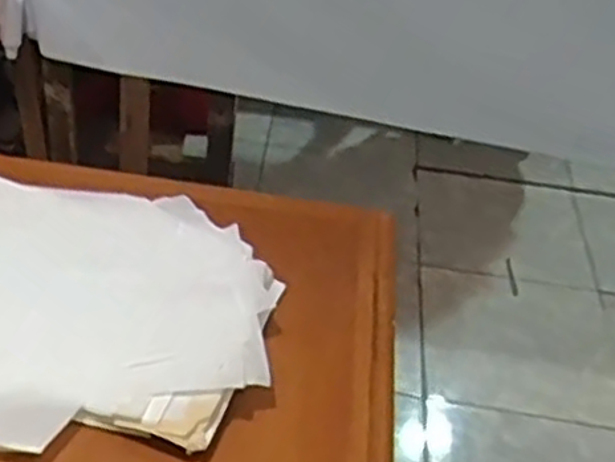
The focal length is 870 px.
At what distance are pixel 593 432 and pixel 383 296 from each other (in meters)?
1.080

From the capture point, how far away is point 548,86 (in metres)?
1.348

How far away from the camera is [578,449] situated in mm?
1720

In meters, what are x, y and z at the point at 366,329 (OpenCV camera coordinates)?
(0.053, 0.093, 0.831)

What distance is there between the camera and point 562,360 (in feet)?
6.308

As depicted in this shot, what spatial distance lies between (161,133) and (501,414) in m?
0.910

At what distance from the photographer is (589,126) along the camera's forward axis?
4.614 ft

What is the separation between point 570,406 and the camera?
1.842m

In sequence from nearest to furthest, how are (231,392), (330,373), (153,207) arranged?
(231,392) → (330,373) → (153,207)

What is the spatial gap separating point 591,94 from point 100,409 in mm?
930

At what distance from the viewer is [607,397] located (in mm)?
1897

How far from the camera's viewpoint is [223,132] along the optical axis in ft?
5.945

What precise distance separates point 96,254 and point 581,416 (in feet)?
4.365

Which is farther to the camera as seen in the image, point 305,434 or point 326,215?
point 326,215

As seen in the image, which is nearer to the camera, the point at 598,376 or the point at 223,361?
the point at 223,361

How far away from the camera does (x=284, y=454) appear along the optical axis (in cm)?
70.2

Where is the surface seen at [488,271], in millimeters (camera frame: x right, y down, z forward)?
(412, 95, 2107)

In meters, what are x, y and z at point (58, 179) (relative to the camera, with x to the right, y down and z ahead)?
(-0.269, -0.056, 0.918)

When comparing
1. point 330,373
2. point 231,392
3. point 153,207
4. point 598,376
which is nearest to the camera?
point 231,392

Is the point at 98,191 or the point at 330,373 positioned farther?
the point at 98,191

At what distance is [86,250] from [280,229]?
204mm

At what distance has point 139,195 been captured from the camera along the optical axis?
898 mm

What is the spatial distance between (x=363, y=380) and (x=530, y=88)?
73.2 cm
